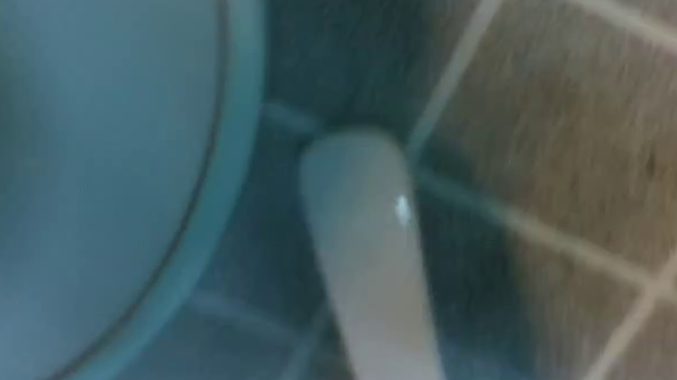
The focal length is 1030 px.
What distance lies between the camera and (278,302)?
7.46 inches

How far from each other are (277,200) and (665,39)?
0.232 ft

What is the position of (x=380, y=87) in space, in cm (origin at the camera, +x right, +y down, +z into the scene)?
(0.7, -1.7, 16.9)

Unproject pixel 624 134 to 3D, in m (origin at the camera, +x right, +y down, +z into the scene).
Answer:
(0.047, -0.009, 0.165)

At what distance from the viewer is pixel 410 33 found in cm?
16.5

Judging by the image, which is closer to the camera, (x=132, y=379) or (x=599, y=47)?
(x=599, y=47)

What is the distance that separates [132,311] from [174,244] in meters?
0.01

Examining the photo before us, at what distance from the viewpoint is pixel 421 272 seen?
6.88 inches

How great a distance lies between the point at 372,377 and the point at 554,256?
38mm

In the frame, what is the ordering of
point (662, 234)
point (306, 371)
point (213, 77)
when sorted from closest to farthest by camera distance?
point (213, 77)
point (662, 234)
point (306, 371)

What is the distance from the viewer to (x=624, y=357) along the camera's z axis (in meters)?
0.18

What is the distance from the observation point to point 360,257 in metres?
0.18

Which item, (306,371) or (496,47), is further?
(306,371)

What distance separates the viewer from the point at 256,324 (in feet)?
0.63

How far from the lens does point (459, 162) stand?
172 mm

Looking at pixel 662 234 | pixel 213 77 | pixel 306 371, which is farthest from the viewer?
pixel 306 371

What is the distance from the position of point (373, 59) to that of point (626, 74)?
0.134 ft

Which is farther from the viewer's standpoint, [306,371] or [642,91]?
[306,371]

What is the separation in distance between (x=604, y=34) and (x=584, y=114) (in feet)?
0.04

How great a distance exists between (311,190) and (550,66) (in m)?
0.04

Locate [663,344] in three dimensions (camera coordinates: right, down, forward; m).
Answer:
(0.058, 0.028, 0.180)

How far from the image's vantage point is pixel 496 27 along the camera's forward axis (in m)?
0.16

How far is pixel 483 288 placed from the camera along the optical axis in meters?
0.18
